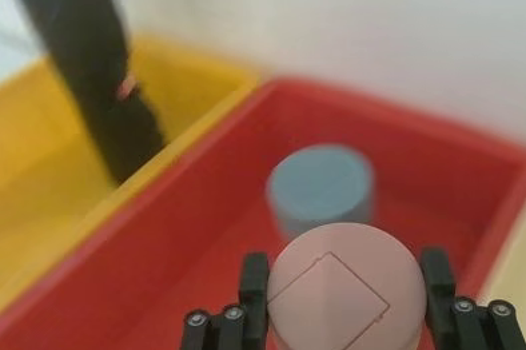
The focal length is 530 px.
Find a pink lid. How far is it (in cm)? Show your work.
Position in the image: (341, 302)
Opposite edges: (269, 305), (426, 296)
Size in pixels = √((426 - 269)² + (305 - 296)²) = 157 px
True size ≈ 4.7 cm
Distance from the camera = focal length × true size / size in pixels = 530 × 4.7 / 157 = 15.9 cm
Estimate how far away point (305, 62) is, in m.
0.409
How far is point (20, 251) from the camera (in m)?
0.389
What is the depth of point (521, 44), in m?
0.314
